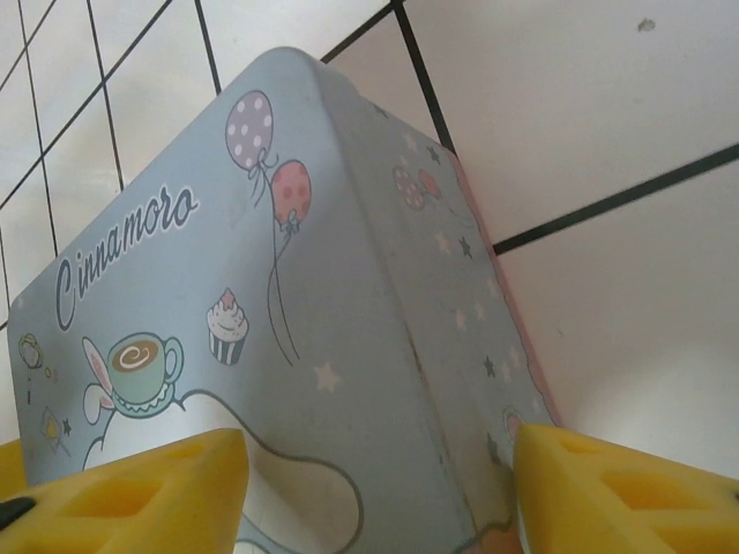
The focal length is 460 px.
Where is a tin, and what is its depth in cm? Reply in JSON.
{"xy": [290, 290], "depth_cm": 9.0}
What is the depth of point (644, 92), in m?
0.121
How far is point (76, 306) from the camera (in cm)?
14.3
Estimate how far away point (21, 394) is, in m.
0.169
